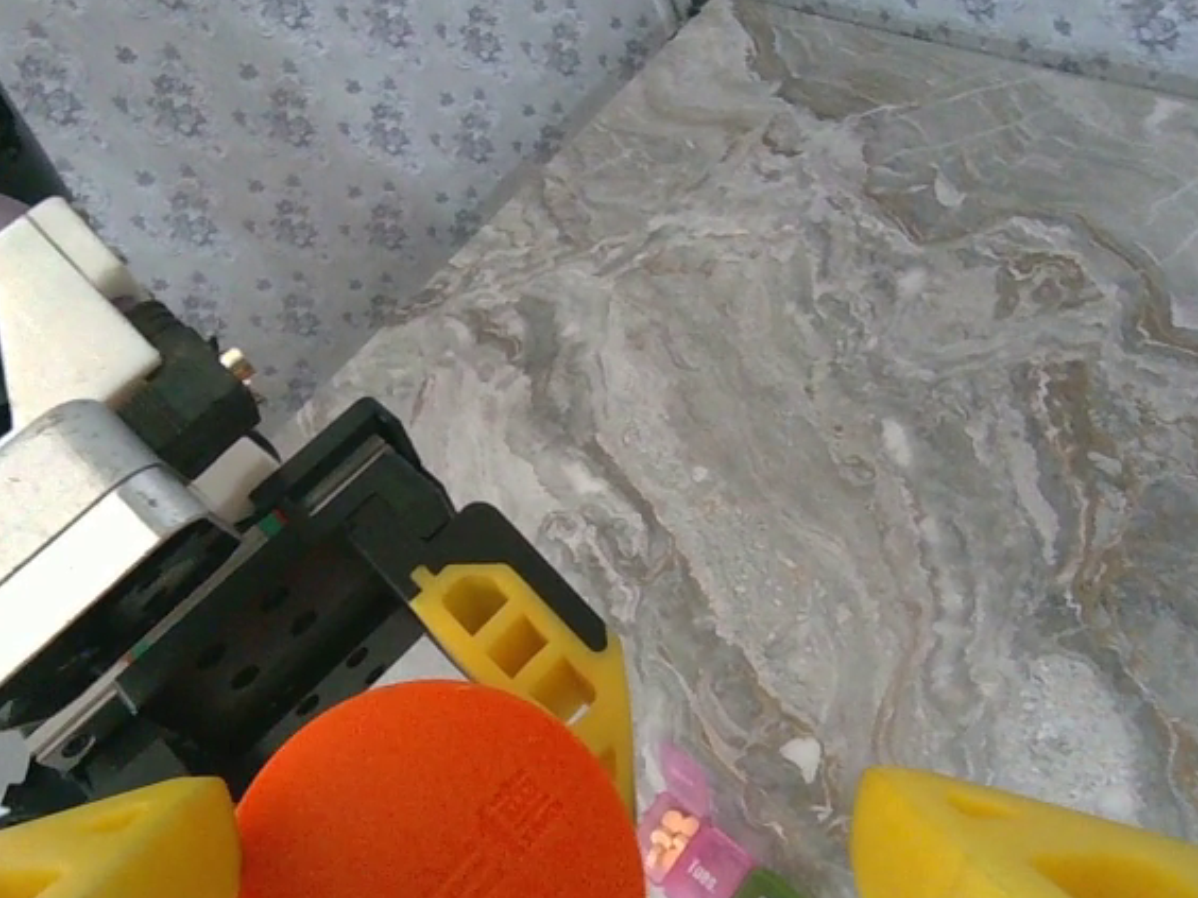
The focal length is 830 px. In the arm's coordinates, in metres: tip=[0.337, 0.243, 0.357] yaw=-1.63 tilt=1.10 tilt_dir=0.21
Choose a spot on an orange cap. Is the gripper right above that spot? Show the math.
Orange cap: at (436, 848)
Spot straight below the gripper: (543, 811)
Offset right in the picture ≈ -0.011 m
Offset up in the picture ≈ -0.004 m
Picture right, in the arm's axes = (cos(yaw), sin(yaw)) = (cos(-1.63), sin(-1.63)) = (-0.059, -0.998)
Picture up, in the arm's axes = (-sin(yaw), cos(yaw)) = (0.998, -0.059)
Move = offset right * picture right + offset up * picture up = -0.011 * (-0.059, -0.998) + (-0.004) * (0.998, -0.059) = (-0.003, 0.011) m
New position = tip + move = (0.337, 0.243) + (-0.003, 0.011) = (0.334, 0.254) m
Length of the move = sqrt((-0.003)^2 + 0.011^2) = 0.011 m
Lined up (within 0.02 m)? 0.011 < 0.02, so yes
